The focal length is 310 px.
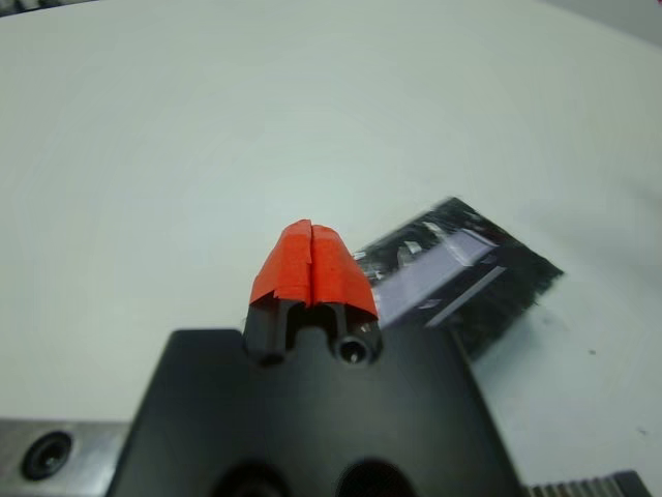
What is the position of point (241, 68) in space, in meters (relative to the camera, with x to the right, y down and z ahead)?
(-0.063, -0.173, 0.282)

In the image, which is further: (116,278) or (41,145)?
(41,145)

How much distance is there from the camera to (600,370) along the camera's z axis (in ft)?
0.45

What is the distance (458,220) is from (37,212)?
0.714 ft

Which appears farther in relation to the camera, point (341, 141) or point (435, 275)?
point (341, 141)

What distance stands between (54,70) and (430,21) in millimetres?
451

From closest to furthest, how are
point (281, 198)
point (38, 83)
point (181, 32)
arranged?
point (281, 198) → point (38, 83) → point (181, 32)

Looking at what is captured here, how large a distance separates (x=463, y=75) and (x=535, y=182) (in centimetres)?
17.2

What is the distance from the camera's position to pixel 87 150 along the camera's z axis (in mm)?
197

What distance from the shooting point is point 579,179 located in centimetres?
22.4

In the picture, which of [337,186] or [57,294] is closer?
[57,294]

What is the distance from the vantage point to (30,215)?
0.16 m

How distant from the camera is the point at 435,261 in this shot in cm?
13.6

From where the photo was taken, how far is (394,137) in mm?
236

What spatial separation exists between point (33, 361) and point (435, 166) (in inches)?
9.59

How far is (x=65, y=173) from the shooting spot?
0.602 feet

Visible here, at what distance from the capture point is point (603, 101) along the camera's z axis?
0.31 m

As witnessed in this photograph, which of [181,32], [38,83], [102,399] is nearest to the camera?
[102,399]

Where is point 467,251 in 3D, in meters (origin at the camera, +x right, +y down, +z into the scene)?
(0.070, -0.004, 0.140)

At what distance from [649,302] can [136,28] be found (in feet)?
1.58

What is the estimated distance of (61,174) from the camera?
0.18 m

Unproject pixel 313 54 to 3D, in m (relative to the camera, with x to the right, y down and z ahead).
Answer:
(0.003, -0.211, 0.318)

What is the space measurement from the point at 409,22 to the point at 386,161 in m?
0.33
